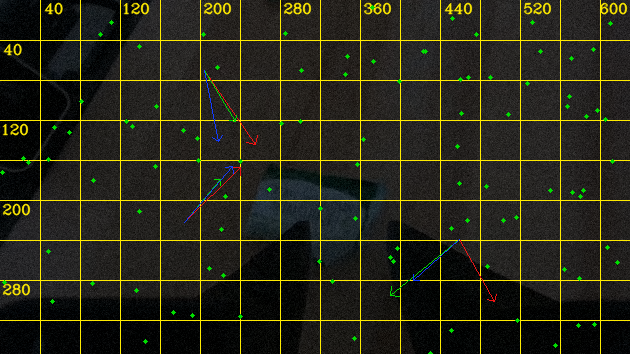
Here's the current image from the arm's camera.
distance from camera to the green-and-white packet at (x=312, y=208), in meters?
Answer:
0.125
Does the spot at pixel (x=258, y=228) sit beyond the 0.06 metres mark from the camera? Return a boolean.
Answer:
True
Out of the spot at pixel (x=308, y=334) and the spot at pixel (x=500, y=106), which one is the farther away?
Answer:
spot at pixel (x=500, y=106)
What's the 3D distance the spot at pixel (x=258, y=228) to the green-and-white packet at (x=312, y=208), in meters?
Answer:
0.023
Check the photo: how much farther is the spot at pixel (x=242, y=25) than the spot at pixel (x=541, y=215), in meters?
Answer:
0.054
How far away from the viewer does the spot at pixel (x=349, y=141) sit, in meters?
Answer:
0.138
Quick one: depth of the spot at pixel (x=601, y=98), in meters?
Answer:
0.131
